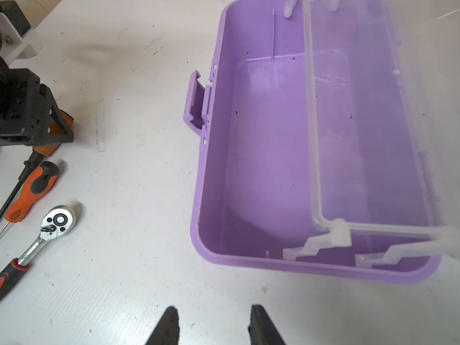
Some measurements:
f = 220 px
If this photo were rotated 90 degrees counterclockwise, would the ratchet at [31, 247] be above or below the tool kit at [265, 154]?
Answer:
below
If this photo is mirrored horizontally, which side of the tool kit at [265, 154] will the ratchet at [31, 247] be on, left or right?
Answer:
right
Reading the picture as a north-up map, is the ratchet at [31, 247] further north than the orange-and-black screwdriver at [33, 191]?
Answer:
no
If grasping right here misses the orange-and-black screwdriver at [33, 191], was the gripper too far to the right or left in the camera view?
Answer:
right
